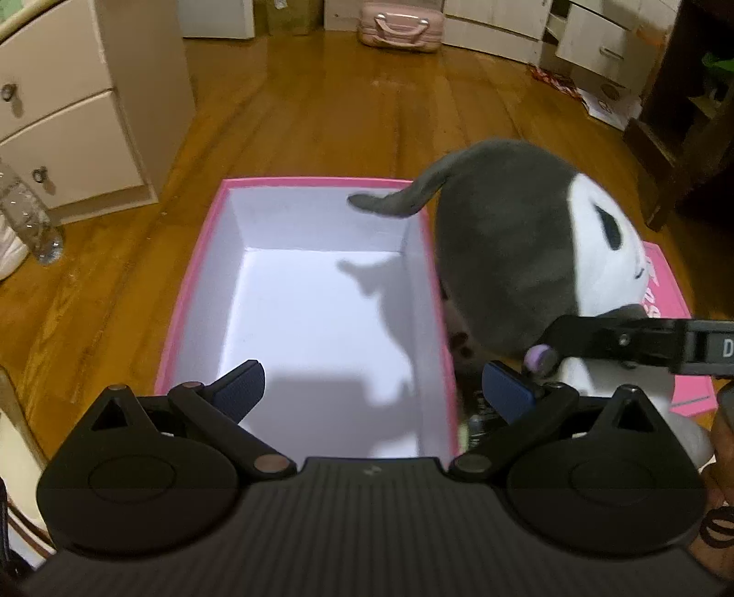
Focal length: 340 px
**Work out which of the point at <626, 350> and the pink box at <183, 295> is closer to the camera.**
point at <626, 350>

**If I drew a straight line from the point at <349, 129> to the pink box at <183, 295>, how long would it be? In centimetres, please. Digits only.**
47.0

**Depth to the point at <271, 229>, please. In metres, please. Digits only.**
0.380

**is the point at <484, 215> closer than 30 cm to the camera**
yes

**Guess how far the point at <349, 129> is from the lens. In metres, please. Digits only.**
0.591

